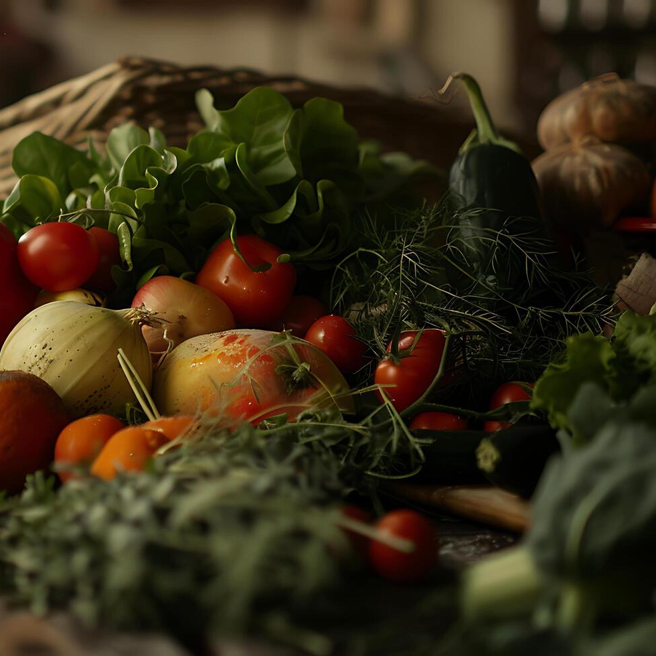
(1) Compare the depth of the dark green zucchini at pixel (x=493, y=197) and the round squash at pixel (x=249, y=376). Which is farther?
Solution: the dark green zucchini
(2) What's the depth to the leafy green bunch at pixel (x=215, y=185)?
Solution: roughly 87.5 centimetres
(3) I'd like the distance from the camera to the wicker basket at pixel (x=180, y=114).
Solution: roughly 107.9 centimetres
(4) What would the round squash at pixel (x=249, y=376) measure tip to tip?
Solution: roughly 10.1 centimetres
